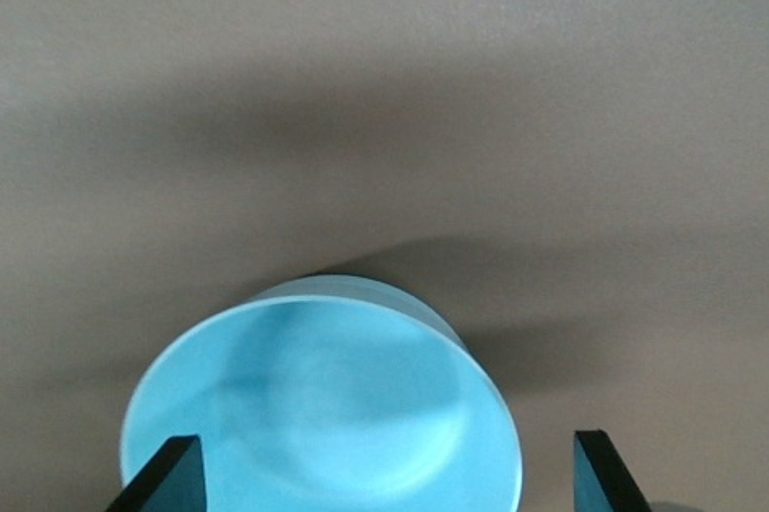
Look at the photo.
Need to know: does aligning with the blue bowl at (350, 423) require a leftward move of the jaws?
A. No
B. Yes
B
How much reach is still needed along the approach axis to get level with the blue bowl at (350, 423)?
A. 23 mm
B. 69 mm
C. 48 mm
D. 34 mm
B
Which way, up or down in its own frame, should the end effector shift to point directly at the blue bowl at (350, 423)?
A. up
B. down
B
